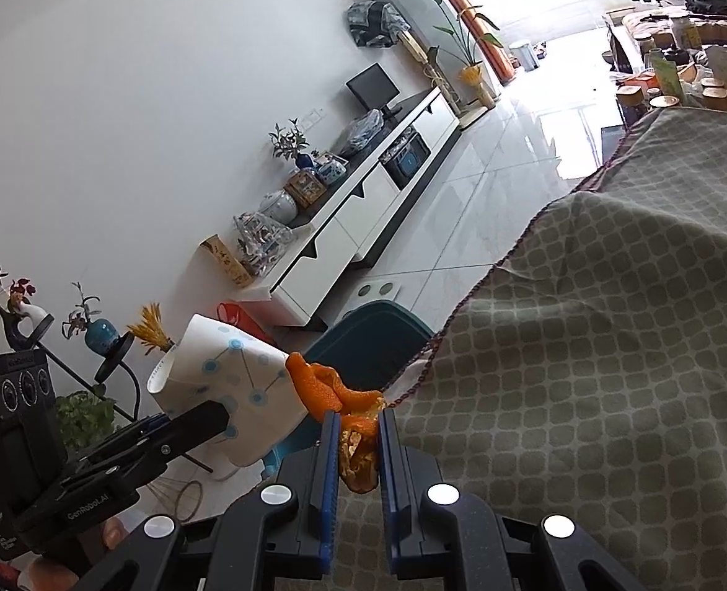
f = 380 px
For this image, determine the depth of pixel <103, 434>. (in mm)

About 1092 mm.

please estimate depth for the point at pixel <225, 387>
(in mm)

About 184 mm.

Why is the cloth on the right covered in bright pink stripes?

It isn't; it's grey-green with a grid-like pattern.

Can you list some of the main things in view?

Gripper, orange peel, bins, patterned cloth, cabinet, monitor, plants

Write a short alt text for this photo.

Tilted view of a robotic gripper working in a home

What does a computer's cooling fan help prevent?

Overheating

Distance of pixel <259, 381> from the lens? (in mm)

About 190 mm.

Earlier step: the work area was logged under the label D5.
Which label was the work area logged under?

D5

